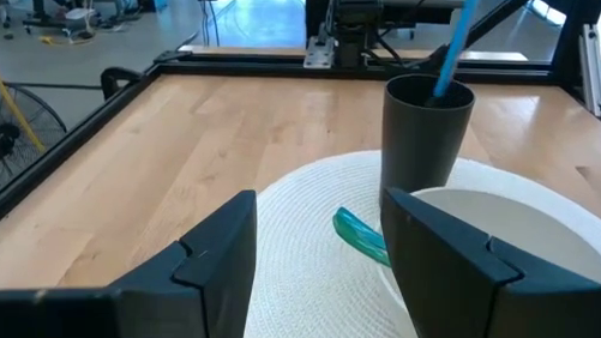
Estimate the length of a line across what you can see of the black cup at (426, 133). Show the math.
Real span: about 6.7 cm
Edge pixels: (382, 130), (462, 137)
Span in the image = sqrt((462 - 382)^2 + (137 - 130)^2) = 80 px
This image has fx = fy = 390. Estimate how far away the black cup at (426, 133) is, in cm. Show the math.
Distance from the camera = focal length * real span / span in the image = 390 * 6.7 / 80 = 32.7 cm
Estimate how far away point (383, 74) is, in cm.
69.7
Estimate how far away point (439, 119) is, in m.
0.31
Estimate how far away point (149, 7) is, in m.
4.91
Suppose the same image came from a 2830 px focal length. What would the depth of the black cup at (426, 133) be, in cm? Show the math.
Distance from the camera = focal length * real span / span in the image = 2830 * 6.7 / 80 = 237.0 cm
